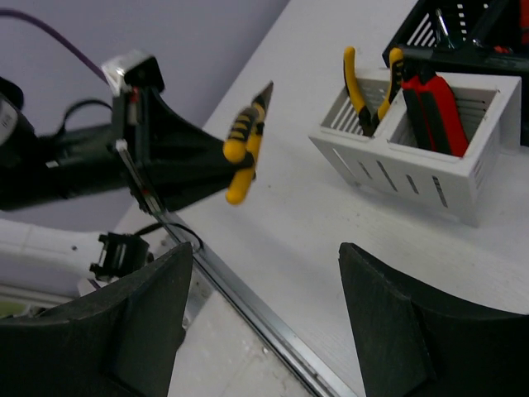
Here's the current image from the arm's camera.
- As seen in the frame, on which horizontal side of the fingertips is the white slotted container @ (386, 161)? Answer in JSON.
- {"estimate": "right"}
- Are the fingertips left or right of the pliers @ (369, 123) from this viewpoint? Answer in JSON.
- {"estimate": "left"}
